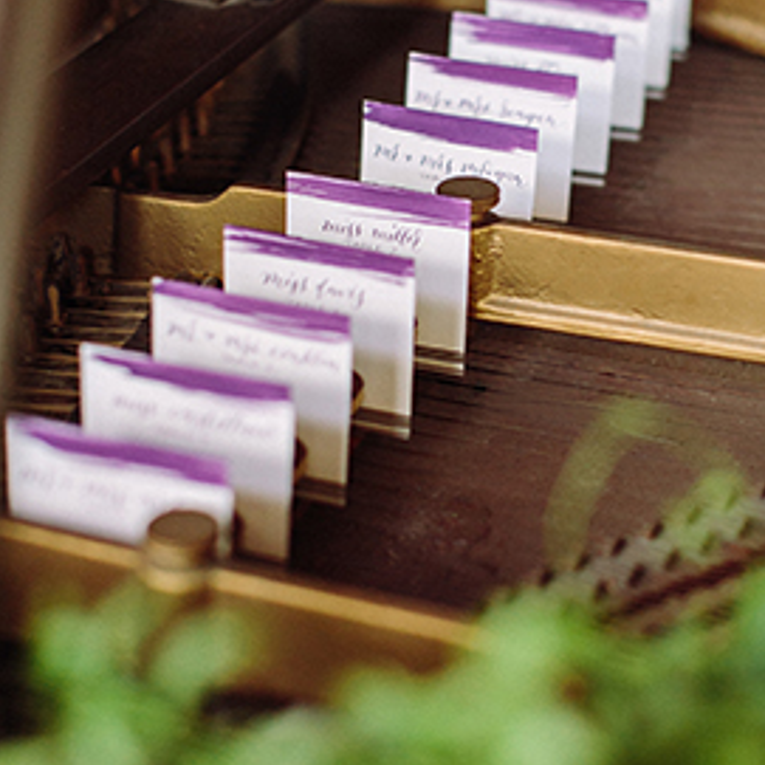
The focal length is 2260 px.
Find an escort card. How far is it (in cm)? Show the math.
Pixel: (105, 481)
Endpoints: (7, 464), (232, 503)
Apparent size = √((232 − 7)² + (503 − 464)²) = 228 px
Real size ≈ 8.4 cm
Depth = focal length × real size / apparent size = 2260 × 8.4 / 228 = 83.3 cm
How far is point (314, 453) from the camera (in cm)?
90.5
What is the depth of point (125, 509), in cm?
82.6
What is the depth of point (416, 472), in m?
0.93
